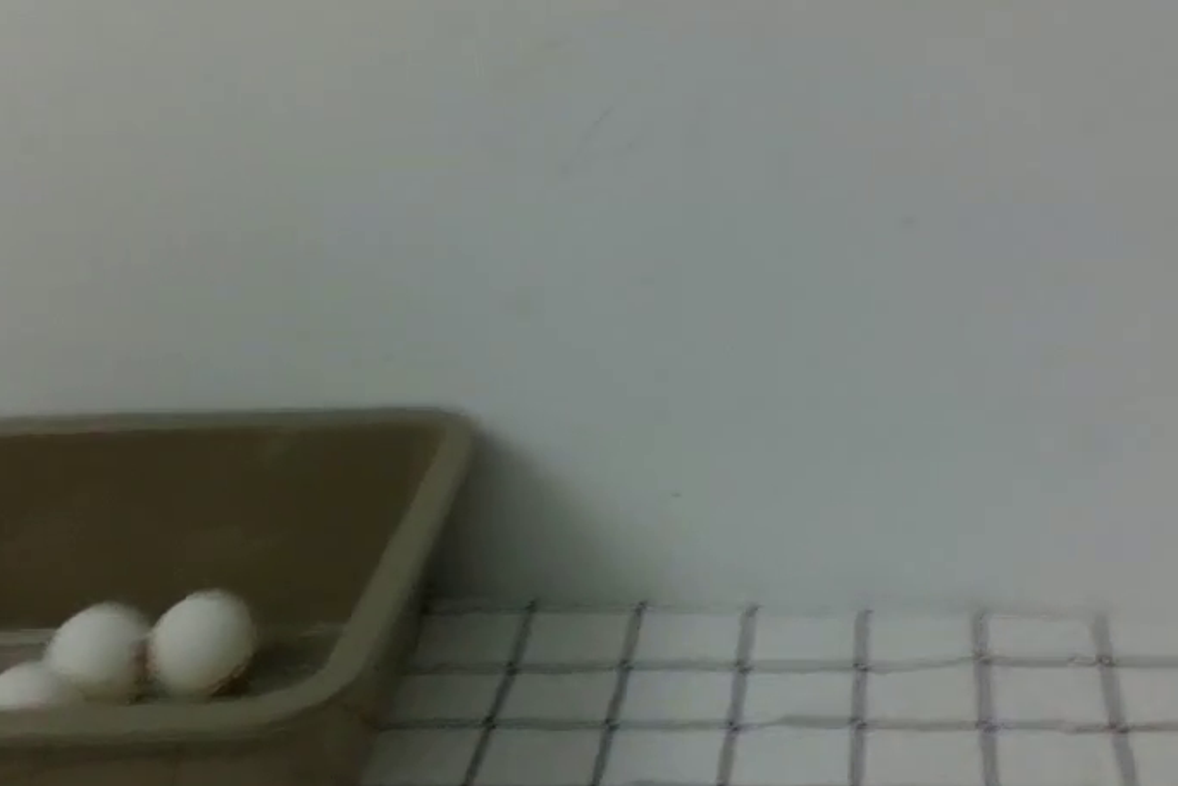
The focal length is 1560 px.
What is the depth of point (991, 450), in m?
0.620
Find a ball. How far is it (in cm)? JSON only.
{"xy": [202, 645], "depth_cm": 61.8}
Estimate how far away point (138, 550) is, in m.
0.678
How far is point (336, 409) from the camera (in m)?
0.668
